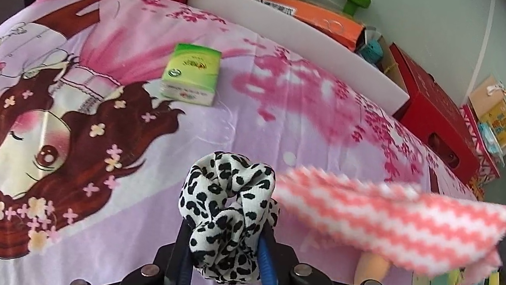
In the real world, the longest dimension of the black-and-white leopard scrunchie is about 60mm.
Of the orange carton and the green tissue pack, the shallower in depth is the green tissue pack.
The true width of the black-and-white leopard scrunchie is 40mm.
